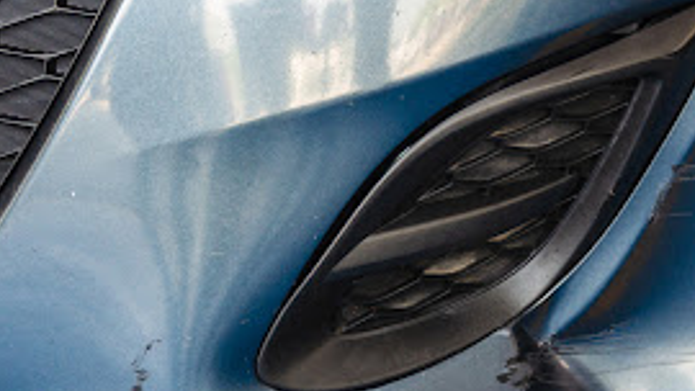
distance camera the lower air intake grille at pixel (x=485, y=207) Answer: About 126.4 cm.
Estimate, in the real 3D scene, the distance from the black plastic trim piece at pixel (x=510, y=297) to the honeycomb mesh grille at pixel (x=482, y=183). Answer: Around 7.1 cm, point to point.
